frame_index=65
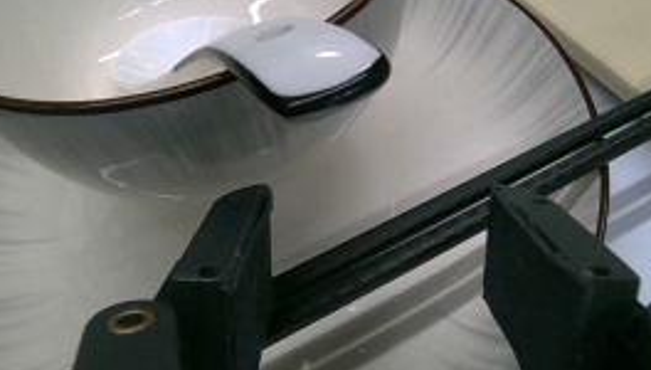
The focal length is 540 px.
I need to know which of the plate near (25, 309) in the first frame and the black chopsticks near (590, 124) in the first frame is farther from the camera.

The plate

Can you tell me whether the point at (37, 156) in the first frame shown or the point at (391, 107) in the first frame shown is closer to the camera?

The point at (37, 156) in the first frame shown

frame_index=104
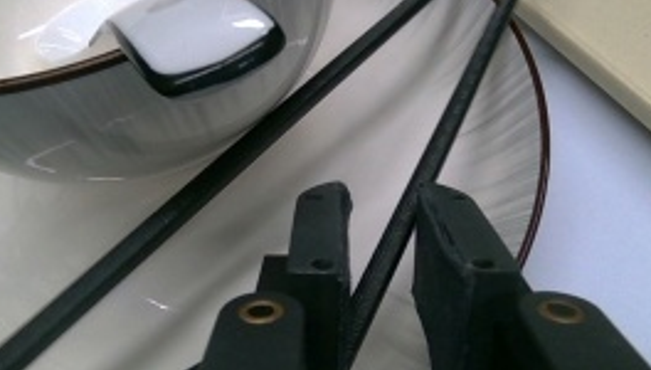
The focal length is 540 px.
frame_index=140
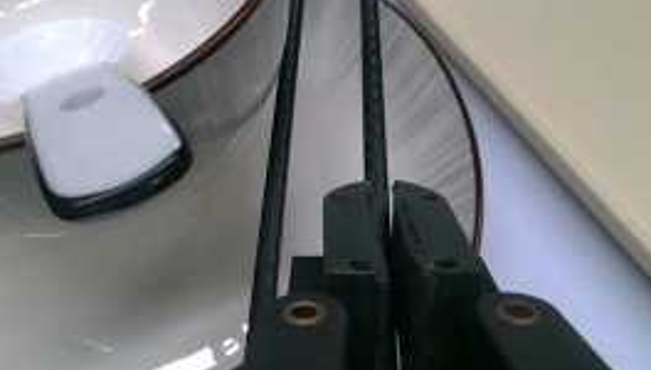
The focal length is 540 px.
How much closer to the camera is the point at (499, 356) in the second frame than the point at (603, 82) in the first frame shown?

10.2 cm

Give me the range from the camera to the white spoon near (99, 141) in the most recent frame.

~6.5 cm

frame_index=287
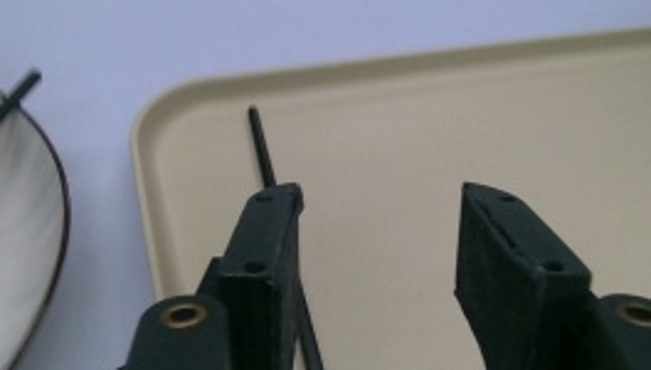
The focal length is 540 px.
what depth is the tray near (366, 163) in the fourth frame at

~22.2 cm

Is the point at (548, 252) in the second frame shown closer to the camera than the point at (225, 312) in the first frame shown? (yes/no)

No

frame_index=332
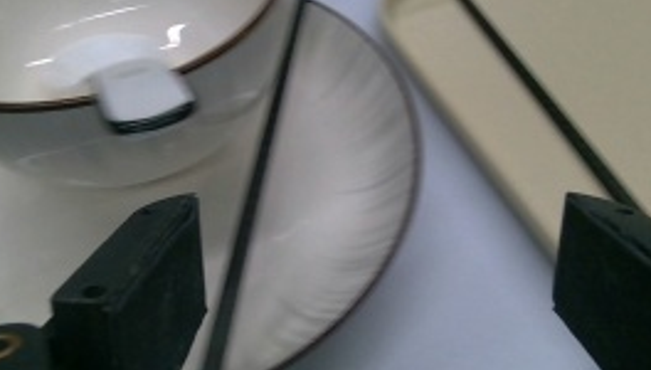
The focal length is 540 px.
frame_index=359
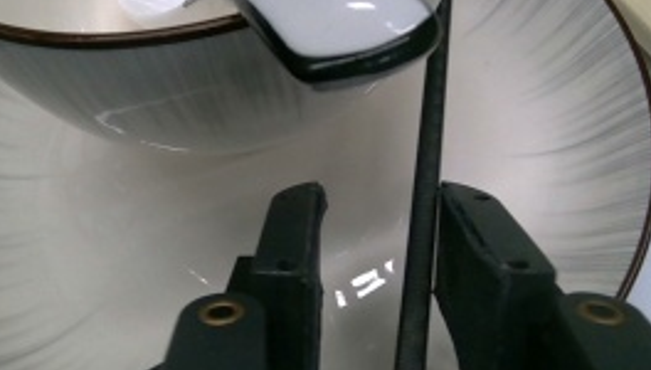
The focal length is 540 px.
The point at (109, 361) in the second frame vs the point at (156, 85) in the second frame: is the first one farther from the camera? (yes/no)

Yes

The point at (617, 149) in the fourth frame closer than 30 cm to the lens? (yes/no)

Yes

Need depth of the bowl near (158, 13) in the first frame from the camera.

~16.9 cm

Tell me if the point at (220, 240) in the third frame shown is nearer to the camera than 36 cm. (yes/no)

Yes

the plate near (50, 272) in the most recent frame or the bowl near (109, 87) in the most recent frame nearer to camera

The bowl

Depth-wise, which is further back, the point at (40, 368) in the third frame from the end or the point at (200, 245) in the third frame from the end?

The point at (200, 245) in the third frame from the end

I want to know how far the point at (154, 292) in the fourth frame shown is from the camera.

~16.0 cm

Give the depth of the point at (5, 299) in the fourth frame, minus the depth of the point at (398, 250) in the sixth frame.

2.7 cm

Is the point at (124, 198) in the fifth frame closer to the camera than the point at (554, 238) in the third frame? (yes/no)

No

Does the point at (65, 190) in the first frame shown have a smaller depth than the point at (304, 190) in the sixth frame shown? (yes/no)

No

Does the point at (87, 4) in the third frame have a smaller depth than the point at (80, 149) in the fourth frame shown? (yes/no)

Yes

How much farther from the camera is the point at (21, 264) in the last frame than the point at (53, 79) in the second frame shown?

4.7 cm

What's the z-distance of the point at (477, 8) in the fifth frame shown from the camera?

~25.5 cm

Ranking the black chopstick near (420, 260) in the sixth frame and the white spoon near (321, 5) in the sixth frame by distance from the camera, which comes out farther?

The black chopstick

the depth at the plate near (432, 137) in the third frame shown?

~14.5 cm

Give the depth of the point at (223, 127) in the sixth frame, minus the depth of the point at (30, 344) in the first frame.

-3.4 cm

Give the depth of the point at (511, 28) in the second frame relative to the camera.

~14.0 cm

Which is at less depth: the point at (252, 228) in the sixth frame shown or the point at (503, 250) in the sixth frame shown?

The point at (503, 250) in the sixth frame shown

